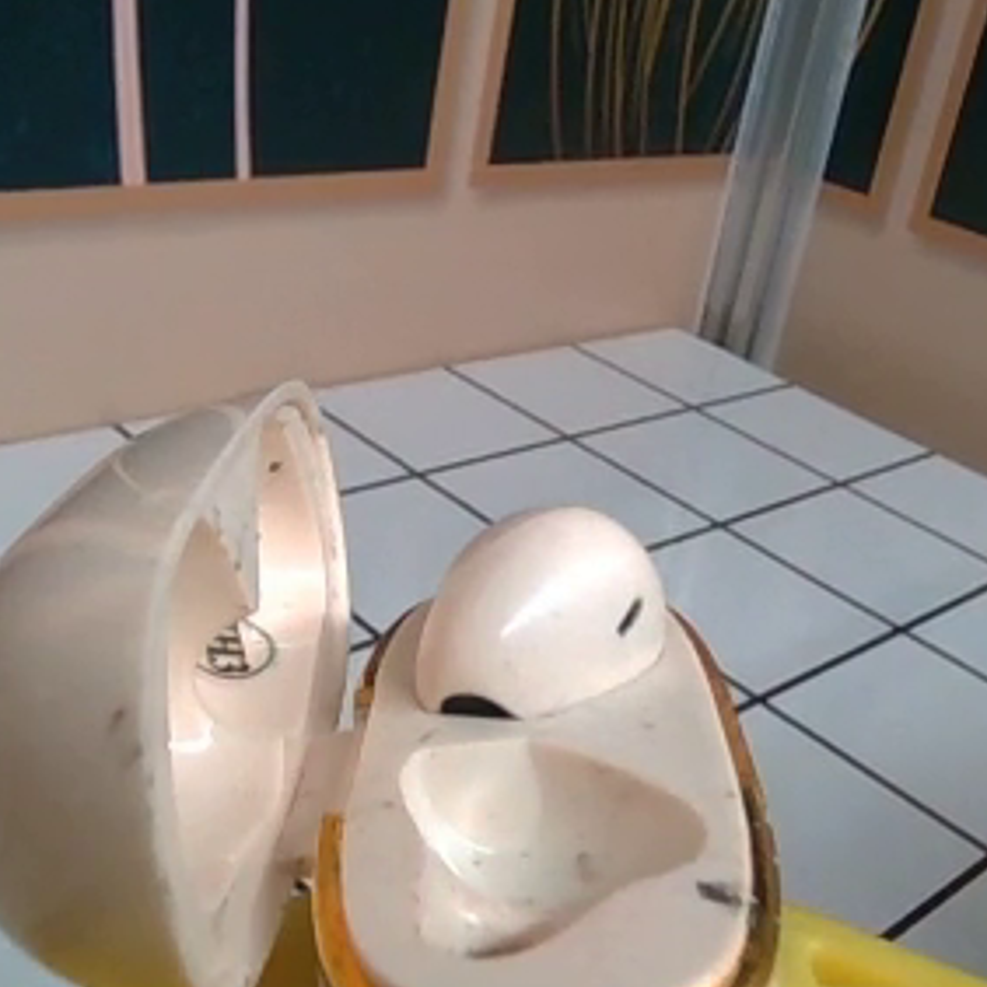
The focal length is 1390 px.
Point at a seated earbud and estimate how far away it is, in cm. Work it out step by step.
Location: (551, 614)
Endpoints: (428, 614), (666, 614)
Span in pixels = 666 - 428 = 238 px
Physical span ~ 1.5 cm
Distance from the camera = focal length * physical span / span in pixels = 1390 * 1.5 / 238 = 8.8 cm
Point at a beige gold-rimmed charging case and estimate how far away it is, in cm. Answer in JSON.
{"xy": [551, 883], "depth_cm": 6.9}
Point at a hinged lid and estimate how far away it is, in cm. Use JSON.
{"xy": [145, 666], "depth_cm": 6.5}
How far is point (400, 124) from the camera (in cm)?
67.5
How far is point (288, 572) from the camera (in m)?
0.091
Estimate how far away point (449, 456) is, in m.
0.660
